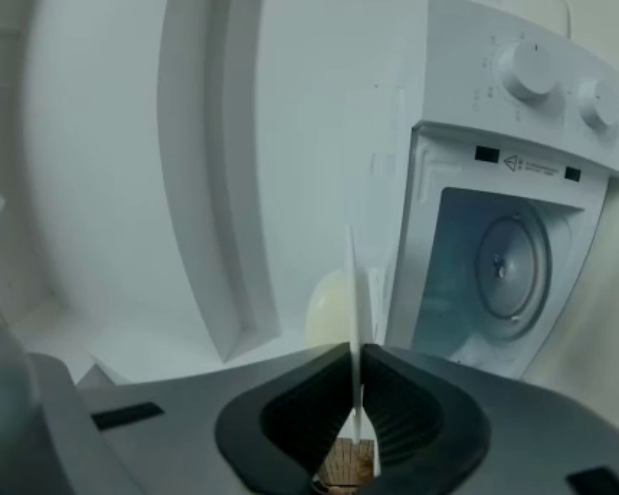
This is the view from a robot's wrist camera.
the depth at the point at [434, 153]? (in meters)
Roughly 0.143 meters from the viewpoint.
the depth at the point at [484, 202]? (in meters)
Roughly 0.329 meters from the viewpoint.
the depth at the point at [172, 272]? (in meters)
Roughly 0.555 meters from the viewpoint.
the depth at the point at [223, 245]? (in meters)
Roughly 0.676 meters from the viewpoint.
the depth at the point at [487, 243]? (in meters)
Roughly 0.315 meters from the viewpoint.
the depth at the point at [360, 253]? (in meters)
Roughly 0.562 meters from the viewpoint.
